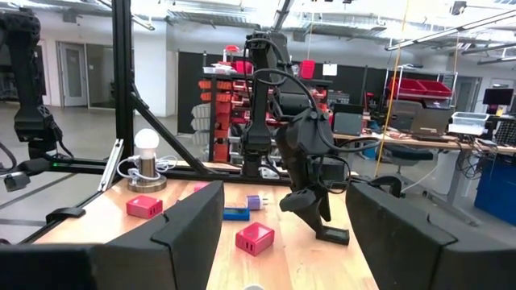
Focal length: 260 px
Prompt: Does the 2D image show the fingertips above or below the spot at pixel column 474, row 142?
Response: The fingertips appear below the spot at pixel column 474, row 142 in the 2D image.

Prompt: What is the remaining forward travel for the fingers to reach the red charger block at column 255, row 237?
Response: The forward offset of the red charger block at column 255, row 237 from the gripper's fingertips along the tool axis is 10.4in.

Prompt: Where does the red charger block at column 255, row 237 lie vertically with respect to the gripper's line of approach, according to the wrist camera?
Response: The gripper's vertical error to the red charger block at column 255, row 237, expressed in its own frame, is 9.5in down.

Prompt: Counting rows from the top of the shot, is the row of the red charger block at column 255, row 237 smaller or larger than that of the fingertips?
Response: The row number is larger for the red charger block at column 255, row 237.

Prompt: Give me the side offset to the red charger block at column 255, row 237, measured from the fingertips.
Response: The arm's lateral step to align the jaws with the red charger block at column 255, row 237 is 0.7in left.

